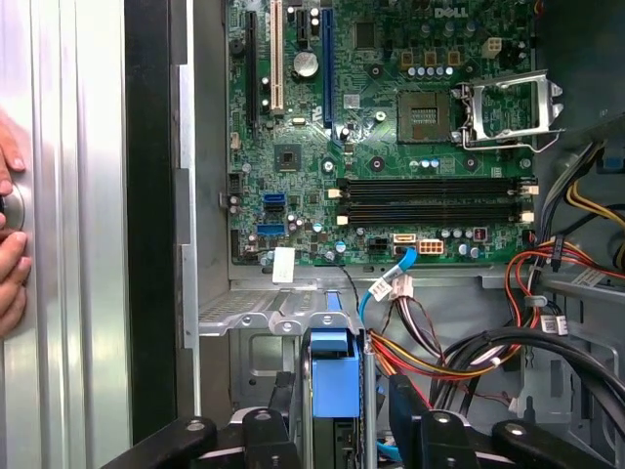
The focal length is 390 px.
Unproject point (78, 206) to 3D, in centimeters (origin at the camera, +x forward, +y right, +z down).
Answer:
(33.7, -20.6, -2.9)

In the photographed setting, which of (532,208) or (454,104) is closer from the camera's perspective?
(532,208)

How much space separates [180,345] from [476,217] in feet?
0.792

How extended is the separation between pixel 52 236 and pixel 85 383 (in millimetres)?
133

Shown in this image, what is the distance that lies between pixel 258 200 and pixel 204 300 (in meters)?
0.099

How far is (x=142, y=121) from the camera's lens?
0.157 m

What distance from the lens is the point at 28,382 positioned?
339 mm

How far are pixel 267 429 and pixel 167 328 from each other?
2.97 inches

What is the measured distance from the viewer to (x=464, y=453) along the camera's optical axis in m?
0.094

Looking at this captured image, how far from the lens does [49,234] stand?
33.8 cm

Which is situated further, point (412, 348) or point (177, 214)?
point (412, 348)

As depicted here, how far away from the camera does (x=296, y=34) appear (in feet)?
1.014

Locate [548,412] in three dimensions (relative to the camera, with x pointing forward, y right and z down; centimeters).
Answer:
(26.7, 16.5, 12.1)

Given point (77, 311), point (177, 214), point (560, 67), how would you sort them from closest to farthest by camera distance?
point (177, 214)
point (560, 67)
point (77, 311)

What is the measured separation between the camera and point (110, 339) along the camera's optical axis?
0.338 meters

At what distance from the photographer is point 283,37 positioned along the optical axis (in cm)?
30.9

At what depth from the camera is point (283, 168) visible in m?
0.311

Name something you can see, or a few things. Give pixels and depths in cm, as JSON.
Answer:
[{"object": "disk", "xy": [334, 382], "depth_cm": 17.3}]
